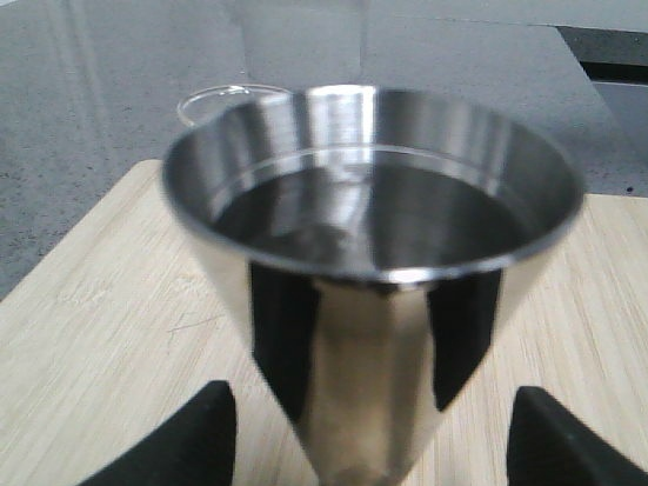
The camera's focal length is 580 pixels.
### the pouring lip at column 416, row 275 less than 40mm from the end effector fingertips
nope

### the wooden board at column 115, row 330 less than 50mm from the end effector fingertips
nope

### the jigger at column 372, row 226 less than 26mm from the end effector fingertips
nope

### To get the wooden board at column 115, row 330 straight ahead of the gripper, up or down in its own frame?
down

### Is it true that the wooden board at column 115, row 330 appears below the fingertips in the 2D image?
nope

